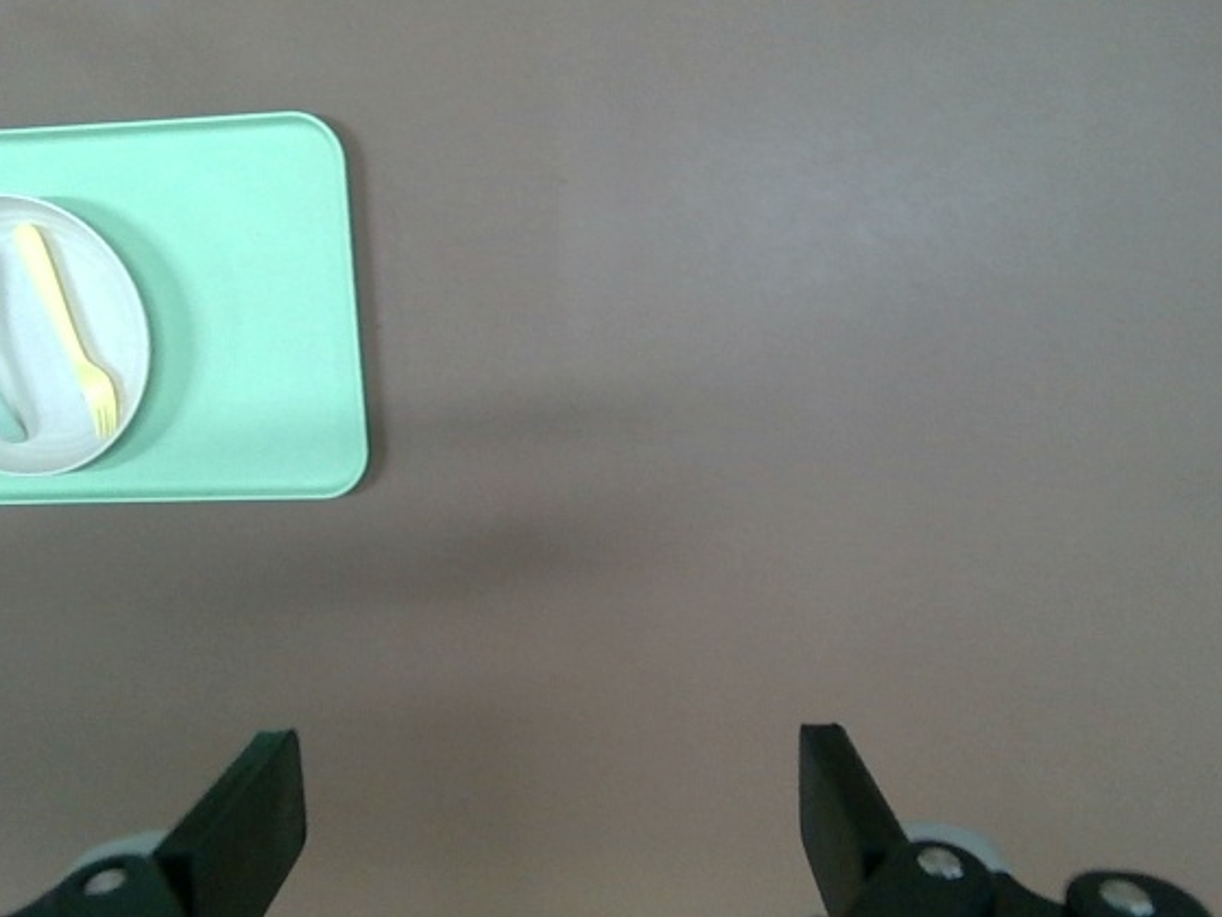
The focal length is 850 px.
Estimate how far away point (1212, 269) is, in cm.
53.3
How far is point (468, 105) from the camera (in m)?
0.559
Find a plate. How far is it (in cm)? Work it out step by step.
Location: (33, 341)
Opposite edges: (27, 197), (27, 474)
Span in pixels = 474 - 197 = 277 px
Real span ~ 19.8 cm
Distance = focal length * real span / span in pixels = 850 * 19.8 / 277 = 60.8 cm
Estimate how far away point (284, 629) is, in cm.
63.2
